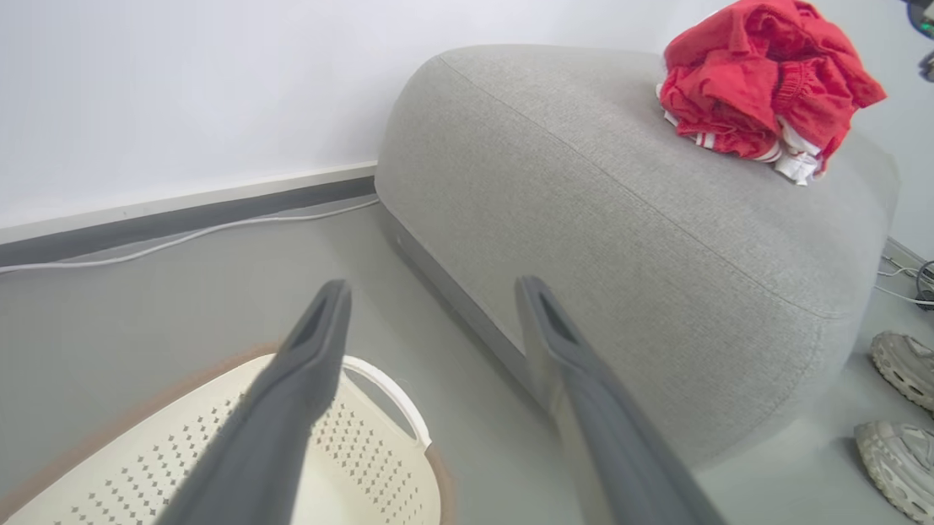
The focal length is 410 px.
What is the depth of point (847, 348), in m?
0.34
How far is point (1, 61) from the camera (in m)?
0.38
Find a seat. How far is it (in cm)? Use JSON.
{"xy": [576, 174], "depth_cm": 40.5}
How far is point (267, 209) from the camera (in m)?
0.71
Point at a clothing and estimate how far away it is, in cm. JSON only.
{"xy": [753, 80], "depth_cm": 38.0}
